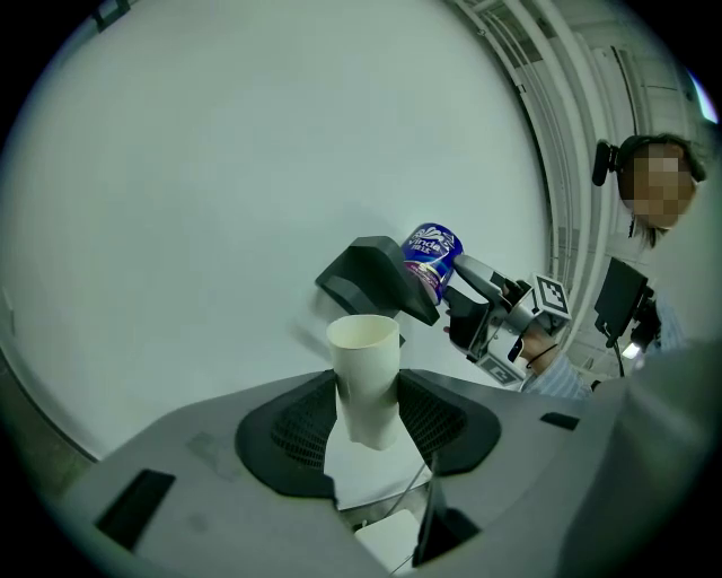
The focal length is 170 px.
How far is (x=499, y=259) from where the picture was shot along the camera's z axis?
531mm

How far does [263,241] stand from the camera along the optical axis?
0.674 feet

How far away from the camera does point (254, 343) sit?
22.5cm

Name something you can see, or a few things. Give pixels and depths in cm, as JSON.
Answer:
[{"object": "shelf", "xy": [371, 277], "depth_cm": 28.8}, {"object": "roll", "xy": [431, 254], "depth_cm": 22.7}]

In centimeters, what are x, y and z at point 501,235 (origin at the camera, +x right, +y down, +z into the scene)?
(50.8, -19.4, 51.0)

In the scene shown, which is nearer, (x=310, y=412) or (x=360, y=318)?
(x=310, y=412)

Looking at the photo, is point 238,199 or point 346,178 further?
point 346,178

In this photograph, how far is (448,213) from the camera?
35.1 cm

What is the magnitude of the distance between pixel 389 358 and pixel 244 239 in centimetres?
22.5

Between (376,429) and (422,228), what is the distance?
26.4 centimetres

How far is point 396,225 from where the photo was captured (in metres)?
0.295

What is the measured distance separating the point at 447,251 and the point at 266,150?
0.956 feet

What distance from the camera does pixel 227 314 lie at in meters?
0.200

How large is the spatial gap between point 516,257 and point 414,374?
894 millimetres

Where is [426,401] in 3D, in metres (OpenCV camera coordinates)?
(0.029, 0.051, 0.066)

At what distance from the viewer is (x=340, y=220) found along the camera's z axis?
248 mm

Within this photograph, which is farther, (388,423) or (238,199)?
(238,199)

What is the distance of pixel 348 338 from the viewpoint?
9.4 cm
